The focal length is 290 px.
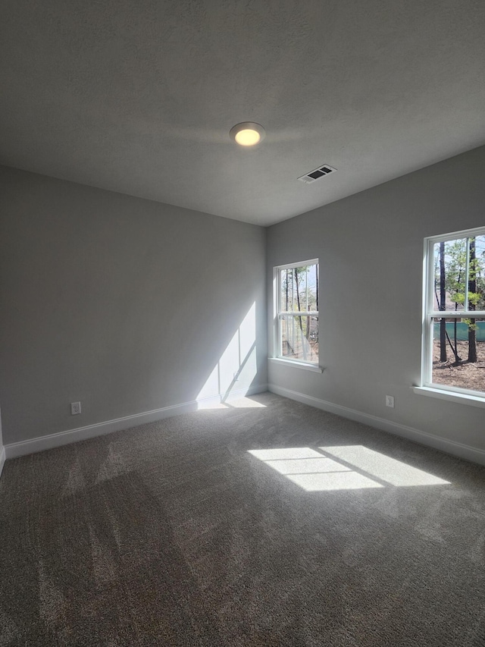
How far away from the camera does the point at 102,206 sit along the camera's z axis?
3.04 meters

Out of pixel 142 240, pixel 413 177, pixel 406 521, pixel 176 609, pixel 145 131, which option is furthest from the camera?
pixel 142 240

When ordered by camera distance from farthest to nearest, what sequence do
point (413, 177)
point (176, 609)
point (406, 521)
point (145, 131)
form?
point (413, 177) > point (145, 131) > point (406, 521) > point (176, 609)

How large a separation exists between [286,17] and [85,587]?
2.85 m

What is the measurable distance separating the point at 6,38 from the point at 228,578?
2843 millimetres

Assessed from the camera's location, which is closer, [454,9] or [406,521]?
[454,9]

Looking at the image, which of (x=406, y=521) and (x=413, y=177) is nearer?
(x=406, y=521)

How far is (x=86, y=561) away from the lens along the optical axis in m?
1.52

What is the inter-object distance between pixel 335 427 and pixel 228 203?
2921 millimetres

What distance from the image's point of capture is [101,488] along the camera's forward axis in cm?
215

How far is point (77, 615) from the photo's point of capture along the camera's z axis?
1245 mm

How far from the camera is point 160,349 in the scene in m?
3.47

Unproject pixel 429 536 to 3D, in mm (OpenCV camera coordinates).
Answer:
(1082, 1233, 1651)

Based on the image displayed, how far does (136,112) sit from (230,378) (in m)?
3.20

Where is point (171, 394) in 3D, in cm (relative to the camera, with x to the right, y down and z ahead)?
(-89, 89, 359)

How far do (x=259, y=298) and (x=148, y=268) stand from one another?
5.83 ft

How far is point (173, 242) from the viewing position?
3.54m

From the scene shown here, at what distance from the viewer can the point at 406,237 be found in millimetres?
2867

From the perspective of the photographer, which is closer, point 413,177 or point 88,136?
point 88,136

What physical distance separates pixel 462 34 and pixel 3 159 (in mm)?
3292

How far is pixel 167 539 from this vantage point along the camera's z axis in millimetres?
1661

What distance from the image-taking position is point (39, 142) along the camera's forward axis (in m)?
2.21

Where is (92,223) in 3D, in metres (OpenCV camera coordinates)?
(-1.57, -1.05, 2.98)
